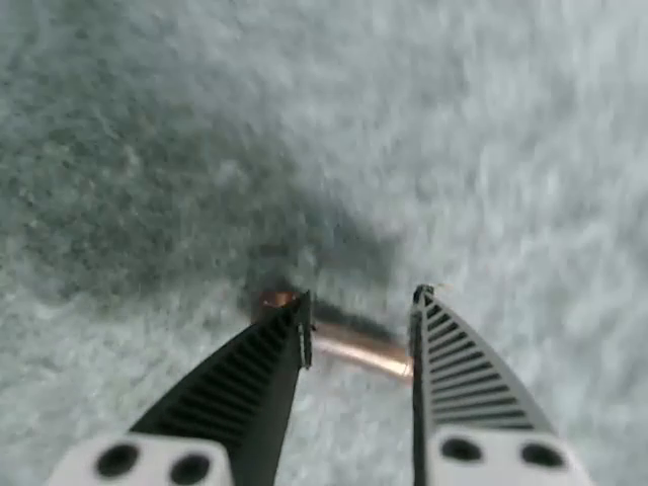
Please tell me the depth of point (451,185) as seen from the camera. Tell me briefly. 0.138 meters.
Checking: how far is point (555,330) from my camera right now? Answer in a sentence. Its depth is about 0.144 meters.
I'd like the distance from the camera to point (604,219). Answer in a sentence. I'd estimate 0.143 meters.
